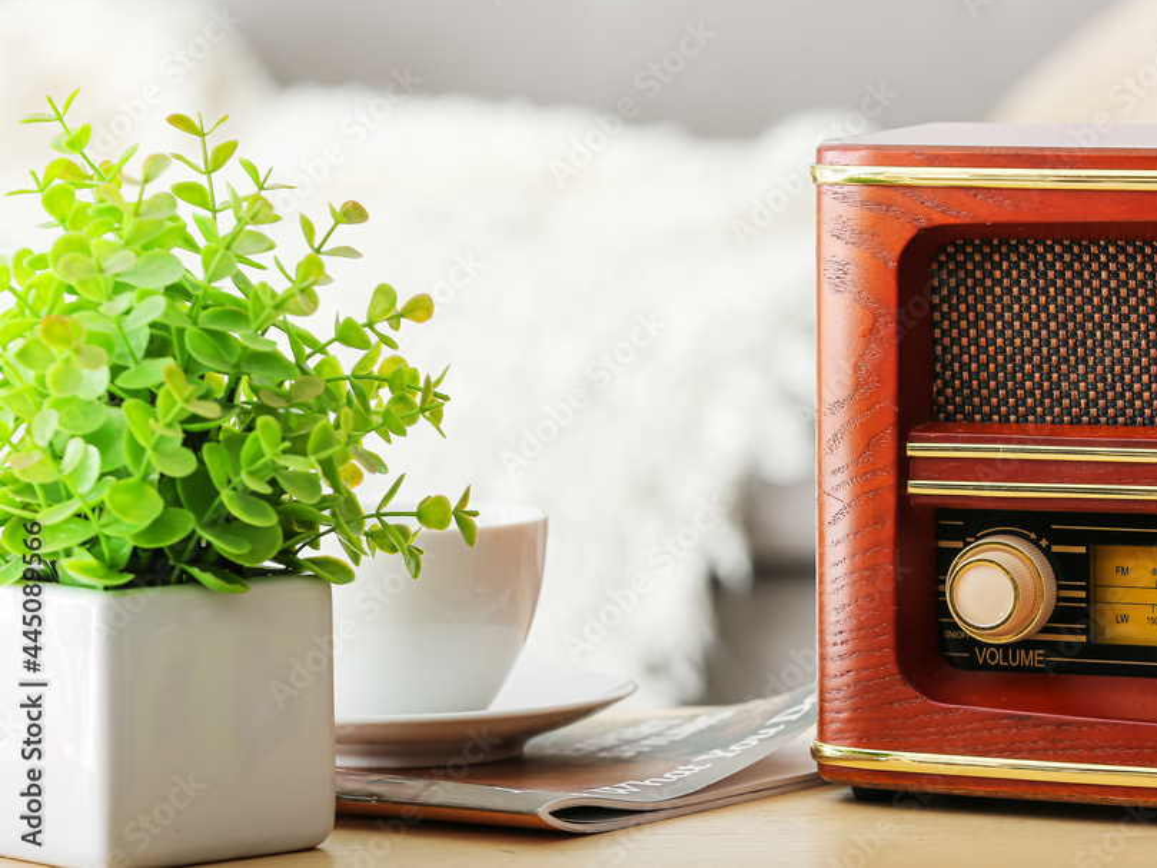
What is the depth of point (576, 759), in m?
1.235
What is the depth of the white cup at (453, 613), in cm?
124.3
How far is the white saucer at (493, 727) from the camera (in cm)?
124.6
